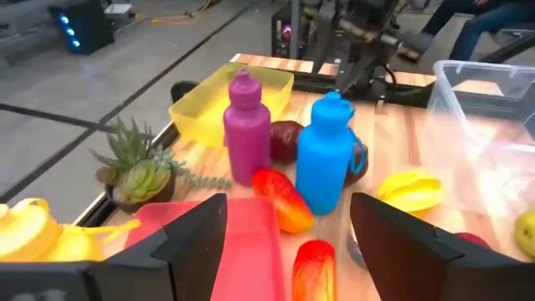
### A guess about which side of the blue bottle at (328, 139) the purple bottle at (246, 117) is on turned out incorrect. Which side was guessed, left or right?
Right

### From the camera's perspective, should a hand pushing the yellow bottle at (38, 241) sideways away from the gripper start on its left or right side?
Right

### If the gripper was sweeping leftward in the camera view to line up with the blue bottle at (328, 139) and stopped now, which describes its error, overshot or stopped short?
Overshot

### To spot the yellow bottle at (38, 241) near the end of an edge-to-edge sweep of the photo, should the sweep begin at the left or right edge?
Right

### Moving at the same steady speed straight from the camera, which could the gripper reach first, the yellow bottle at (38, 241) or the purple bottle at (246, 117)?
The yellow bottle

